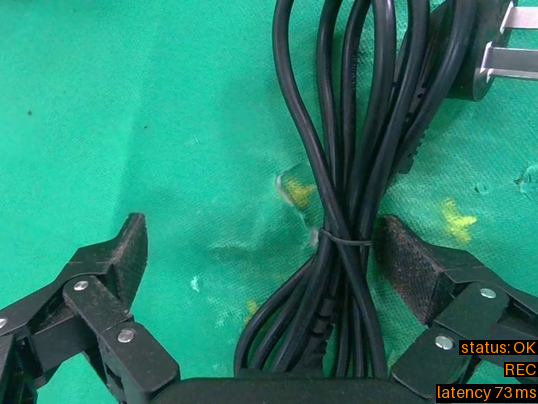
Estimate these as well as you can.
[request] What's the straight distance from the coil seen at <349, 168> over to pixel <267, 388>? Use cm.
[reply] 8.9 cm
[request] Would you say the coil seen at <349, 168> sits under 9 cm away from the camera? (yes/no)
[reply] no
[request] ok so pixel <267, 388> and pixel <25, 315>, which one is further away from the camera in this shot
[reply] pixel <25, 315>
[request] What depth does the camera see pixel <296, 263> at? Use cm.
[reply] 16.3 cm
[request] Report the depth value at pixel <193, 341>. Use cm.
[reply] 17.9 cm
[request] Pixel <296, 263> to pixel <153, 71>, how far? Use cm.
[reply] 11.1 cm
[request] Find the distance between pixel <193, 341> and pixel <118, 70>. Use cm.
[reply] 13.8 cm
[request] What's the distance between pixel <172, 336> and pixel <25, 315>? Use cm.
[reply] 9.7 cm
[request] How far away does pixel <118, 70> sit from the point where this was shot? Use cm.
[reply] 17.3 cm
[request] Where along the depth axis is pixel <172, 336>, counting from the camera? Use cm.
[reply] 18.2 cm
